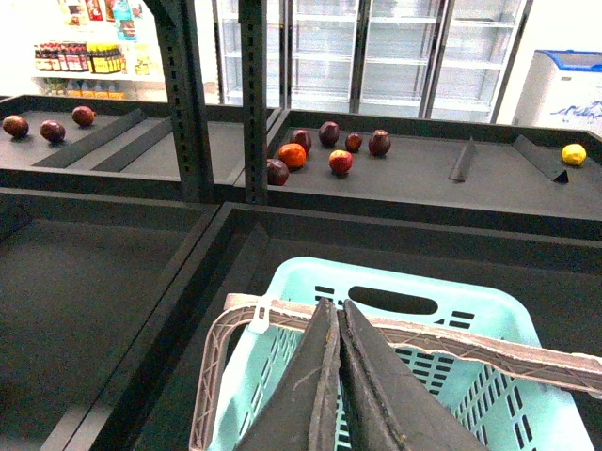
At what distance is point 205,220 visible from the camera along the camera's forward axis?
31.68 inches

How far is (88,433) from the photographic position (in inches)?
16.24

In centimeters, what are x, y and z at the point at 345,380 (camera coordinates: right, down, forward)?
(1.0, 3.5, 8.6)

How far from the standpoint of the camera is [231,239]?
842 millimetres

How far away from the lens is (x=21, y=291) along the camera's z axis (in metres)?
0.704

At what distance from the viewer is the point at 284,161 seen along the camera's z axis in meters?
1.233

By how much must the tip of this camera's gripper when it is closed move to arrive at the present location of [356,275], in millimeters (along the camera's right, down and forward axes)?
(60, 35, 362)

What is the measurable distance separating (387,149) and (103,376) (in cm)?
114.3

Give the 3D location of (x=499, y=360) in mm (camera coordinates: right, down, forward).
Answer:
(118, 78, 222)

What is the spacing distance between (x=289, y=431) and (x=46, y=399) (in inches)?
24.14

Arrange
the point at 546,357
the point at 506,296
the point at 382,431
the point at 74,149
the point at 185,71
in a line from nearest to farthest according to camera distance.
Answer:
the point at 382,431 < the point at 546,357 < the point at 506,296 < the point at 185,71 < the point at 74,149

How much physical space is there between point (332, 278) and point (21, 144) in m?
1.437

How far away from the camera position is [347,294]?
47.4 centimetres

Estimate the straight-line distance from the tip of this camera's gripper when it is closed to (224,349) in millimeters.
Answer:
184

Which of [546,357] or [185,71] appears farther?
[185,71]

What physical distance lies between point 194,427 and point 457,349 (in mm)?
187

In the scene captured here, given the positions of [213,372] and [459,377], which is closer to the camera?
[213,372]

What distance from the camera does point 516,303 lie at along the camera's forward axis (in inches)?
16.58

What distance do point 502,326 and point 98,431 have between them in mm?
469

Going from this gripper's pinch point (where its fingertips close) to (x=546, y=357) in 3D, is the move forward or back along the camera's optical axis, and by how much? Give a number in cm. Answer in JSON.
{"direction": "forward", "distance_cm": 12.0}

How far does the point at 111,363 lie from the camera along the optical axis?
0.491m

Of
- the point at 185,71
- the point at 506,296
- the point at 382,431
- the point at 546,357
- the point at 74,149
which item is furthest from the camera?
the point at 74,149

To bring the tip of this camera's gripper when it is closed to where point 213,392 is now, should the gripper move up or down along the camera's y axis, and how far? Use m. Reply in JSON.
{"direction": "down", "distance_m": 0.092}

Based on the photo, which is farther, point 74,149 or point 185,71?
point 74,149

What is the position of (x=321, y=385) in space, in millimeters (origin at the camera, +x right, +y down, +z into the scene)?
(4, 28, 67)

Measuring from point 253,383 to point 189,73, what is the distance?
2.059 ft

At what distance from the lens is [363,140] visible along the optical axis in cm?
150.3
